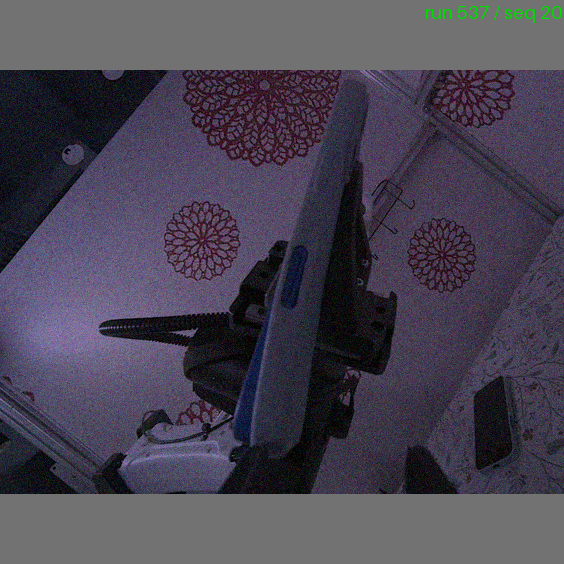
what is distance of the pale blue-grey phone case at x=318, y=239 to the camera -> Depth: 11.7 cm.
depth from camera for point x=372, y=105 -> Maybe 76.7 cm.
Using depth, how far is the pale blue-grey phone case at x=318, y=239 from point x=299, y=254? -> Close to 0.9 cm.
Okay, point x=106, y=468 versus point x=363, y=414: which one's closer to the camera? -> It looks like point x=106, y=468 is nearer.
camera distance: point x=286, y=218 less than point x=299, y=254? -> no
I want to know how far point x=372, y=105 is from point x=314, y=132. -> I get 15.6 cm.
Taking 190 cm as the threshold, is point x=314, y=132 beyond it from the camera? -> no
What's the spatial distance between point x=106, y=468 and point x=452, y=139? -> Looks like 87.4 cm.
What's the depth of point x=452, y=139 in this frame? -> I'd estimate 72.9 cm.
